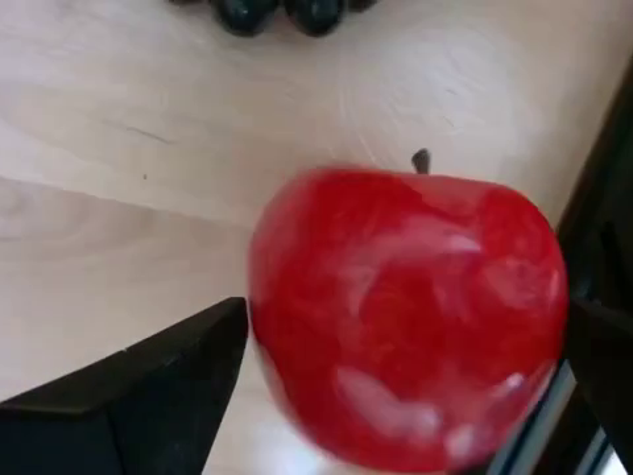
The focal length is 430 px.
**Depth of the red apple at (413, 317) from the viewer (meters)?**
0.083

**Depth of the surface at (596, 152) from the viewer (meters)?**
0.158

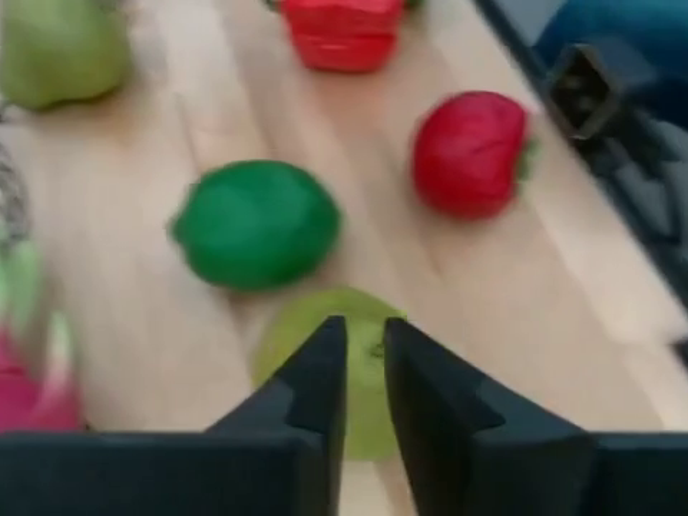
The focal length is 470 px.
**Depth of the pear at (285, 337) from the viewer (meters)?**
0.188

**Depth of the surface at (371, 291) from the viewer (meters)?**
0.260

